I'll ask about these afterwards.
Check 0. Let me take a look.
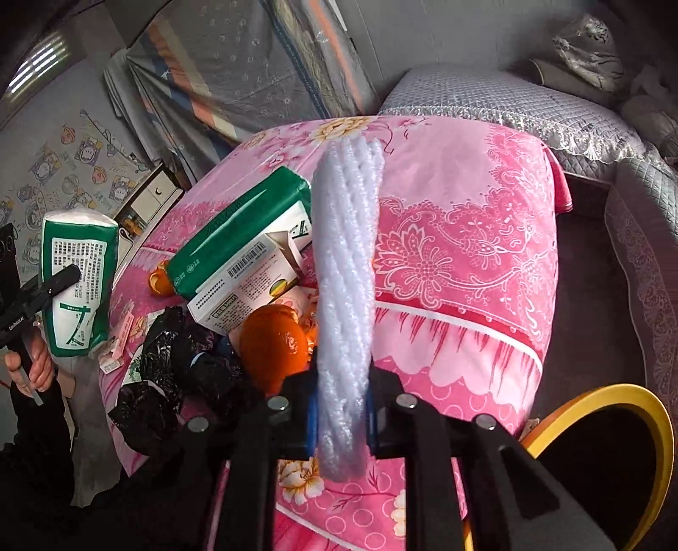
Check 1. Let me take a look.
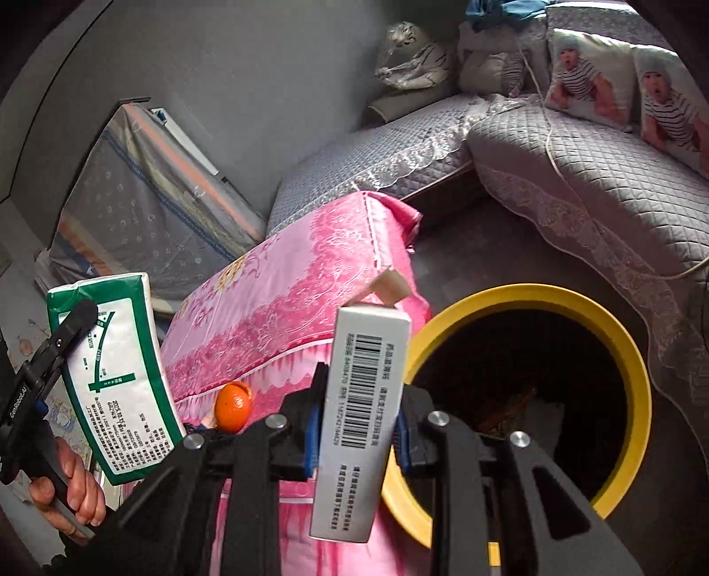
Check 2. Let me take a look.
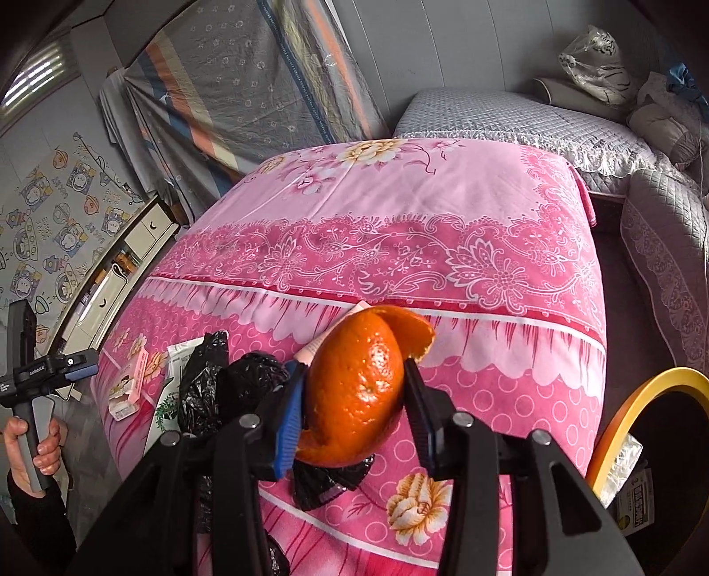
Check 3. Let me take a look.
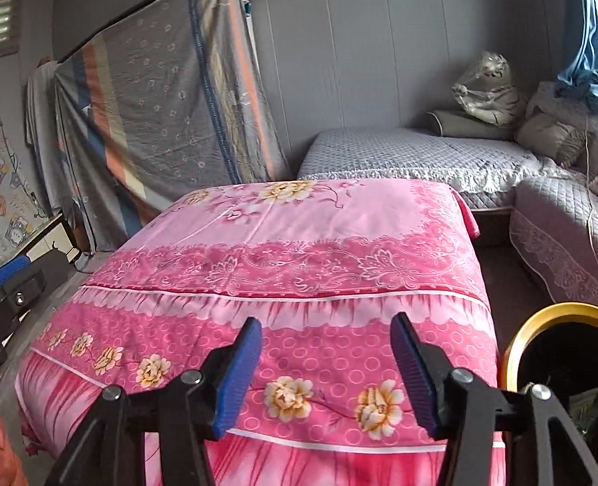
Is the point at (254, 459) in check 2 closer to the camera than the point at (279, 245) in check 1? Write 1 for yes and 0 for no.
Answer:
1
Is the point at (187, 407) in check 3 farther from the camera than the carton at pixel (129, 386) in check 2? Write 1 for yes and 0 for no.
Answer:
0
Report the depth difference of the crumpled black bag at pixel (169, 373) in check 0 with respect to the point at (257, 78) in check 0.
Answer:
about -0.884 meters
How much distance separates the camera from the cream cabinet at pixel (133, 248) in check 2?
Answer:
about 1.741 meters
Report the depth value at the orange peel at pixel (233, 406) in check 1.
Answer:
about 0.302 meters
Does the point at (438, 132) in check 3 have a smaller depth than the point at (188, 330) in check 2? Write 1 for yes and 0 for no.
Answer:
0
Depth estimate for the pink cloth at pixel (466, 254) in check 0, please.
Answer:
about 0.206 meters
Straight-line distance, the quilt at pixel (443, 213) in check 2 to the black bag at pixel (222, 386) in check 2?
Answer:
about 0.280 meters
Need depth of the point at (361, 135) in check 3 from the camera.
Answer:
about 1.645 meters
